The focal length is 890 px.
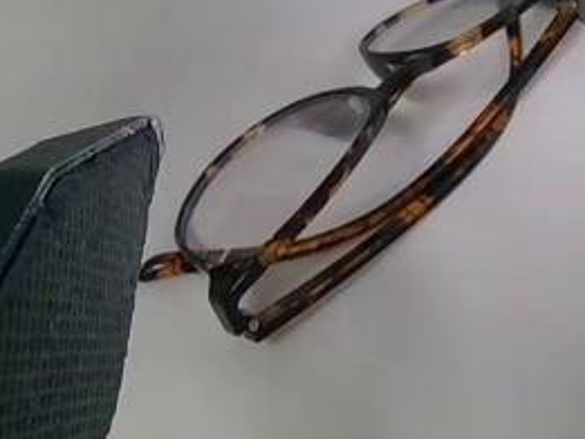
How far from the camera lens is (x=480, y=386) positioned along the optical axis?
0.18 meters

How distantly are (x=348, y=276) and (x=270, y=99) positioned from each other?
0.06 meters

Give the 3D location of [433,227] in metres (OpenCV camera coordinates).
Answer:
(0.033, 0.002, 0.207)

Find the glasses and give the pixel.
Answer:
(359, 151)

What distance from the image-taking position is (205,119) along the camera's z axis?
0.23 metres

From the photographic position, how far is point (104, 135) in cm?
9.3

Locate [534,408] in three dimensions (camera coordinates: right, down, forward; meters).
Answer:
(0.048, 0.037, 0.177)

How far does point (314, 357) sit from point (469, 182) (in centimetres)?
5.9

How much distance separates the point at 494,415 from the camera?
0.18 metres

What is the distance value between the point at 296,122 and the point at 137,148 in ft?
0.43

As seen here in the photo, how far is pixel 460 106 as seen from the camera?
0.756 feet

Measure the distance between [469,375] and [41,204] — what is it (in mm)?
127

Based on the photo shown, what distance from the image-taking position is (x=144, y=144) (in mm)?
102

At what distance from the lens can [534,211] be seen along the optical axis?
20.7 cm

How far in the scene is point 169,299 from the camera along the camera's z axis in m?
0.20
